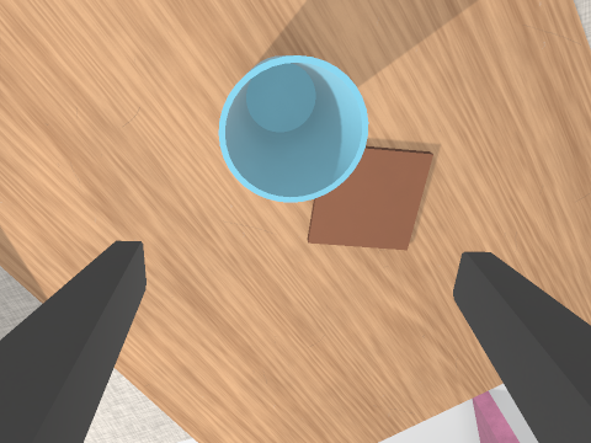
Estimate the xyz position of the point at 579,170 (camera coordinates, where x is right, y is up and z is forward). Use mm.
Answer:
(195, 35, 345)

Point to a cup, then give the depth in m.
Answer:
(293, 128), 0.306 m

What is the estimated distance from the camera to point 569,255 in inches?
14.82

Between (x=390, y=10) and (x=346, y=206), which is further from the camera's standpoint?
(x=346, y=206)

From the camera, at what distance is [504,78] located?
12.21 inches

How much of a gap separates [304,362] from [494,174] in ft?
0.679

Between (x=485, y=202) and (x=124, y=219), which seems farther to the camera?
(x=485, y=202)

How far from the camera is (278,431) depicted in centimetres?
43.3

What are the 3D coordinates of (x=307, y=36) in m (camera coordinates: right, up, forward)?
(0.006, 0.111, 0.286)

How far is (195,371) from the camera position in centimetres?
39.2

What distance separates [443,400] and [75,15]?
1.362 feet

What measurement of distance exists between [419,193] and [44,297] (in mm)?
285

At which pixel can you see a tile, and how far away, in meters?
(373,201), 0.333 meters

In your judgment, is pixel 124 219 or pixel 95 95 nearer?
pixel 95 95

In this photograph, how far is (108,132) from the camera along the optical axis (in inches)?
11.71

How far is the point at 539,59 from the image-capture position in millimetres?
307

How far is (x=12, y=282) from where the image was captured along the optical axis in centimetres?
33.9

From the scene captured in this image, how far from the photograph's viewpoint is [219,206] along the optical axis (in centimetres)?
32.8

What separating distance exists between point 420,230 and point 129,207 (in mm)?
208
